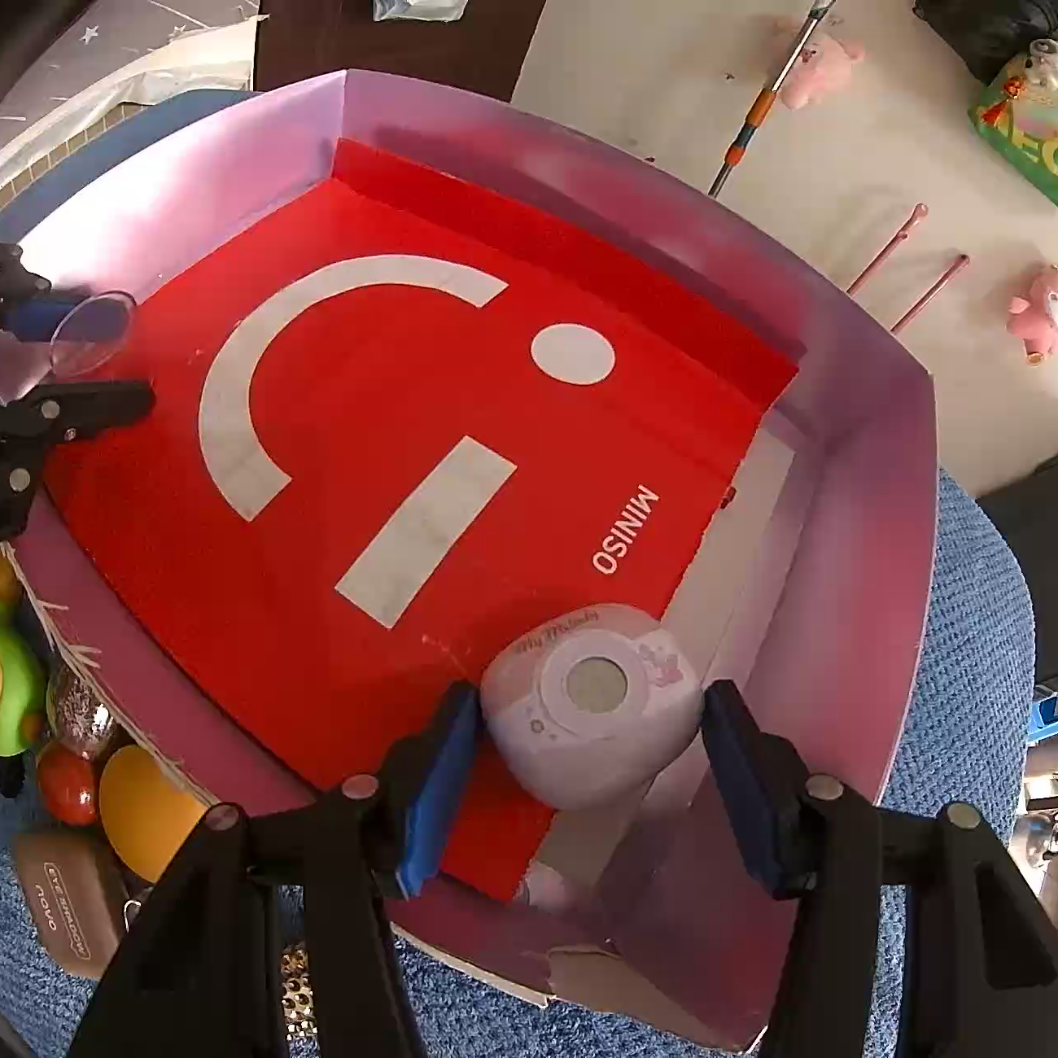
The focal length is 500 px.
How wide do my fingers need to spread to hold the pale pink rounded gadget? around 0.046 m
Quick one: the pale pink rounded gadget or the blue textured cloth @ [963, 740], which is farther out from the camera? the blue textured cloth
